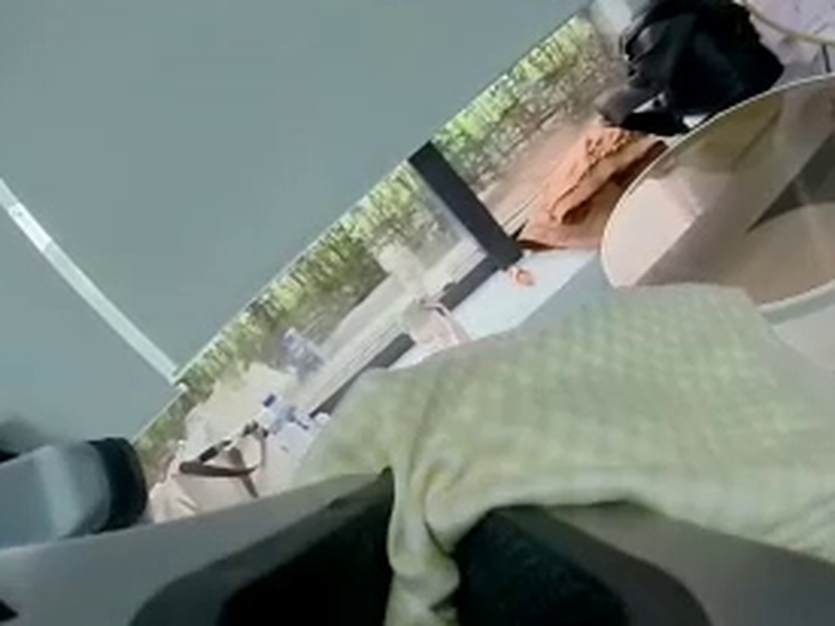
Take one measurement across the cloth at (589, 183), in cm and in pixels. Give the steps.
Physical size ≈ 33.9 cm
Opposite edges: (547, 248), (624, 131)
Apparent size = √((624 − 547)² + (248 − 131)²) = 140 px
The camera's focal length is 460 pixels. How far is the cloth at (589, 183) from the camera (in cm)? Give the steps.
Distance = focal length × physical size ÷ apparent size = 460 × 33.9 ÷ 140 = 111.4 cm
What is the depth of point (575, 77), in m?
1.423
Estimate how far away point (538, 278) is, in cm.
107.8
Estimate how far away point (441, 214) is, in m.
1.389
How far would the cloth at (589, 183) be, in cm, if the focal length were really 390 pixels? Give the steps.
Distance = focal length × physical size ÷ apparent size = 390 × 33.9 ÷ 140 = 94.4 cm
